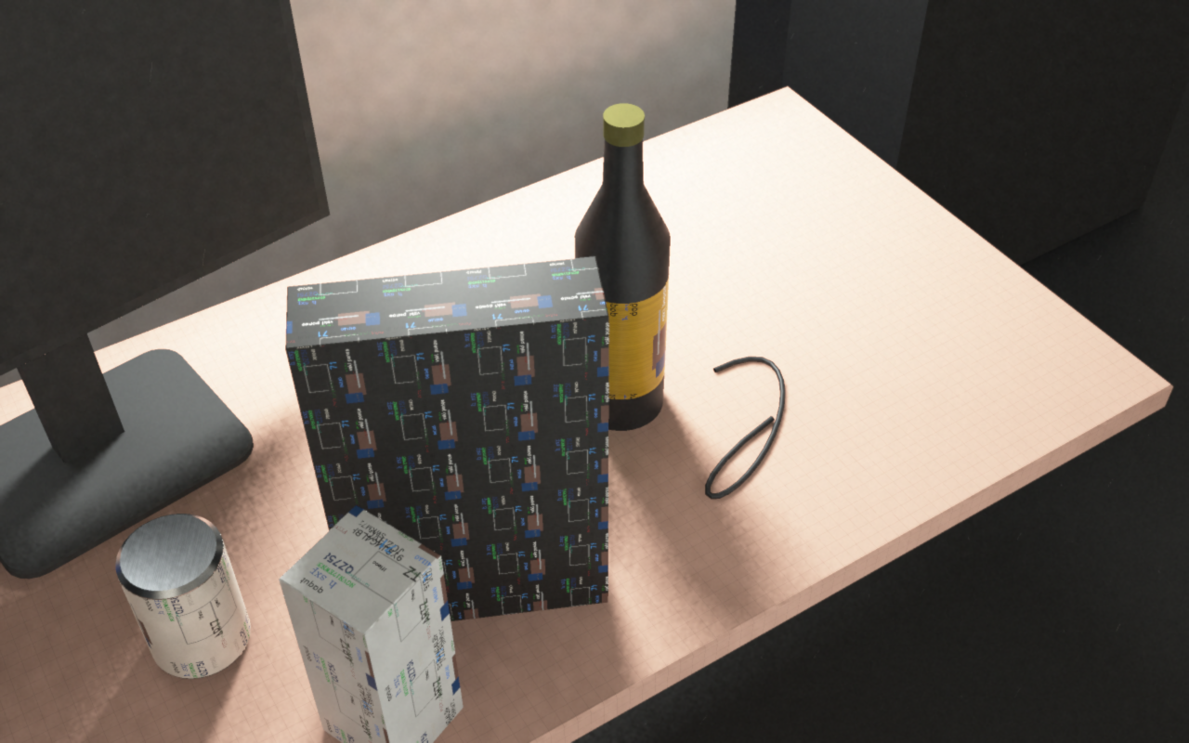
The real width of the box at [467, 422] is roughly 195 mm.
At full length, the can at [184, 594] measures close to 126 mm.
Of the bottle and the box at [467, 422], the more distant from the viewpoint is the bottle.
